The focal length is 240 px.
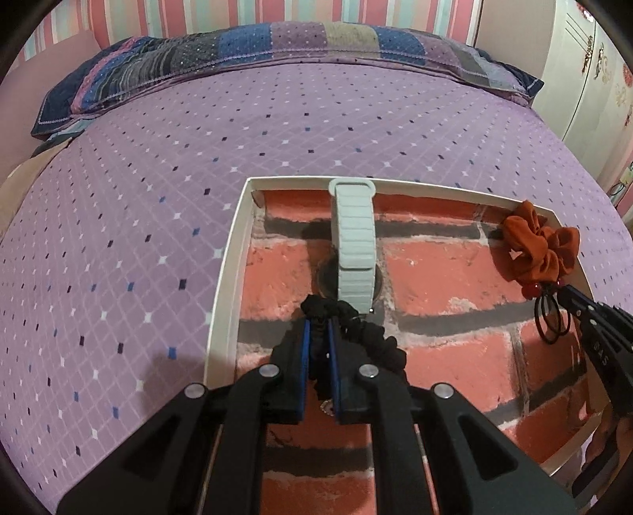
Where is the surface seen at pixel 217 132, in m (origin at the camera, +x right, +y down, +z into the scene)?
(-0.136, -0.174, 0.281)

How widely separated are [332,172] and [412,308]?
0.147 m

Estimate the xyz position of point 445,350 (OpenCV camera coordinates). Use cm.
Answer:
(8.5, 5.9, 13.6)

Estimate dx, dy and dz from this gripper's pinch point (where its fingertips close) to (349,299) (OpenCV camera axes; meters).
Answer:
(0.019, -0.013, 0.005)

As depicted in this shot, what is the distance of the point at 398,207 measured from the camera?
0.191 metres

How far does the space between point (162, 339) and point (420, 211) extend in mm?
225

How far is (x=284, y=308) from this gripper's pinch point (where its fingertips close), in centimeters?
2.9

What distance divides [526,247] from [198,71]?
2.761 ft

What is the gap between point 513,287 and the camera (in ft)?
0.532

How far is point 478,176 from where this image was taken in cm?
24.4

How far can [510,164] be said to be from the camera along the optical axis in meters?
0.278

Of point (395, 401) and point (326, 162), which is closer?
point (395, 401)

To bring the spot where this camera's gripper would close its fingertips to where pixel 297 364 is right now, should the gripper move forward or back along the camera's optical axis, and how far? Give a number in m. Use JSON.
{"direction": "back", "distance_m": 0.053}

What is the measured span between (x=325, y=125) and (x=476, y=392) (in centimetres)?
32.3

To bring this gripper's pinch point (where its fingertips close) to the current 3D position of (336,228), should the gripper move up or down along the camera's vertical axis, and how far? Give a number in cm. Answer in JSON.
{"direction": "up", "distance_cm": 5.3}

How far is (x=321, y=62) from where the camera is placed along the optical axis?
537 mm

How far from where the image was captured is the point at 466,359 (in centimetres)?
13.2

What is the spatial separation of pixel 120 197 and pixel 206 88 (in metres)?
0.392

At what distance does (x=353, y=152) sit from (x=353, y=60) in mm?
558

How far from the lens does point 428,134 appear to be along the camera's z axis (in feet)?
0.951

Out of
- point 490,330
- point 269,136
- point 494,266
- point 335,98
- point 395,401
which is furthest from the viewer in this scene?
point 335,98

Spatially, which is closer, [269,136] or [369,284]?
[369,284]

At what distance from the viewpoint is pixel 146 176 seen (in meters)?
0.237

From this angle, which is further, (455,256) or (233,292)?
(455,256)

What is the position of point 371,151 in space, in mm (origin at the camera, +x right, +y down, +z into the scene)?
(62, -122, 251)

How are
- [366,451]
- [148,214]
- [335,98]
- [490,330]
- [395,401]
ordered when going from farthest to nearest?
1. [335,98]
2. [148,214]
3. [490,330]
4. [366,451]
5. [395,401]

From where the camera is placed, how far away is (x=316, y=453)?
103mm
